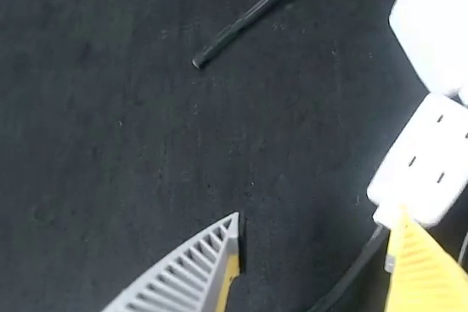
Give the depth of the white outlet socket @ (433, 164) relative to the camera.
Looks like 0.151 m.
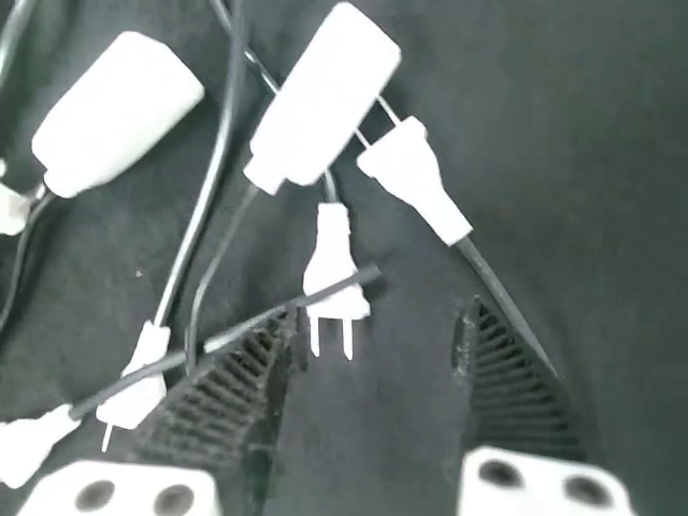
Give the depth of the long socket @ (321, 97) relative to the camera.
Looks like 0.141 m.
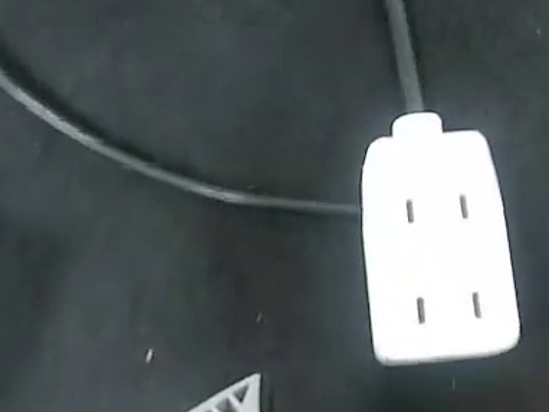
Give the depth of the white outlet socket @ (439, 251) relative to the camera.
Looks like 0.144 m.
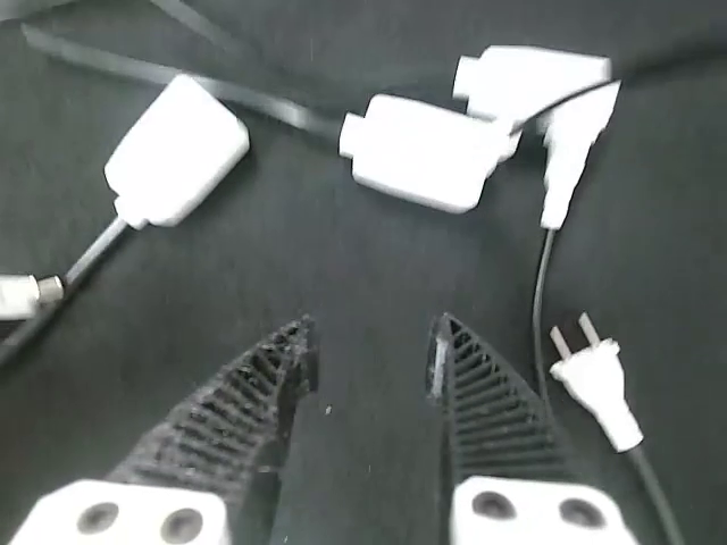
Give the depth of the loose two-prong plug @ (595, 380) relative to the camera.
Looks like 0.199 m.
